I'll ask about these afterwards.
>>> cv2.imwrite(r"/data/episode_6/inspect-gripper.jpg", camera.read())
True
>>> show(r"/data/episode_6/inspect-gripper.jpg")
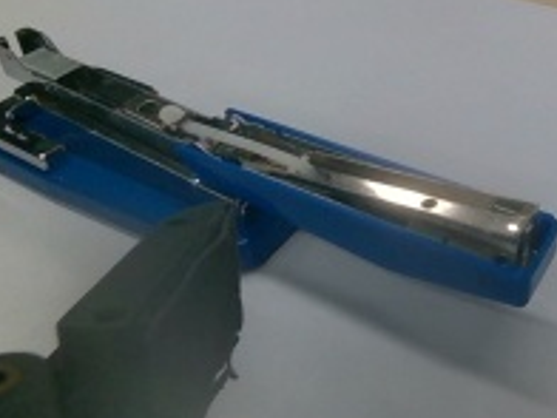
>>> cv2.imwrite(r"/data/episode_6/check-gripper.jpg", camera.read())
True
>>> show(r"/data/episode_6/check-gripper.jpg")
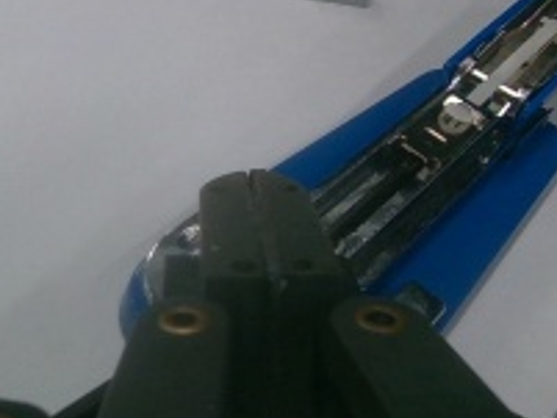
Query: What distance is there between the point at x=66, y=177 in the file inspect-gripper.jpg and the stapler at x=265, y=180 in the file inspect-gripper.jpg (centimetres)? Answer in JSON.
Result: {"estimate_cm": 8.3}
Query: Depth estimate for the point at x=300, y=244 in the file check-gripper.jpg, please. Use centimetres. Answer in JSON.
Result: {"estimate_cm": 8.7}
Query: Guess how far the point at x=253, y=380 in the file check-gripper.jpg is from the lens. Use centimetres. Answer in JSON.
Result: {"estimate_cm": 8.1}
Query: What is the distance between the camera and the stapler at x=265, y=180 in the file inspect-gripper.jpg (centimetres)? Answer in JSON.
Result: {"estimate_cm": 17.8}
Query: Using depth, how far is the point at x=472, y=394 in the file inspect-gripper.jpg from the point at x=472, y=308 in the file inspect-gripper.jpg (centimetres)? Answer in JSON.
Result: {"estimate_cm": 2.7}
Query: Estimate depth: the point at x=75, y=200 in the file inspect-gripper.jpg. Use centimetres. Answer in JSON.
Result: {"estimate_cm": 22.6}
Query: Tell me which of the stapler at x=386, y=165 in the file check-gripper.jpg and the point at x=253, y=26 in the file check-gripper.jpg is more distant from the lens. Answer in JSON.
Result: {"estimate": "point at x=253, y=26 in the file check-gripper.jpg"}
